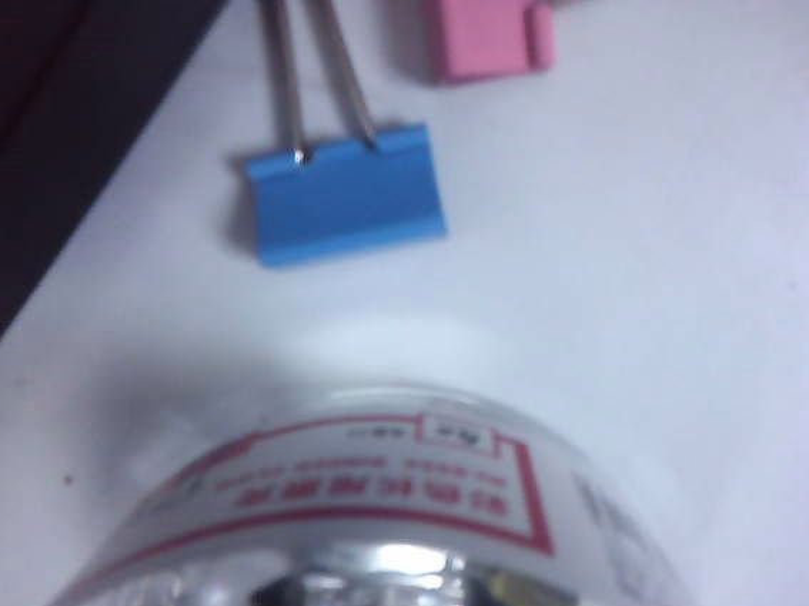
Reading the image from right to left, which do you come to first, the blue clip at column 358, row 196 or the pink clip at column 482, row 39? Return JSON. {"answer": "the pink clip"}
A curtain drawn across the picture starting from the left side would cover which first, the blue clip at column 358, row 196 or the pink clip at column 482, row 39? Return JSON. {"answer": "the blue clip"}
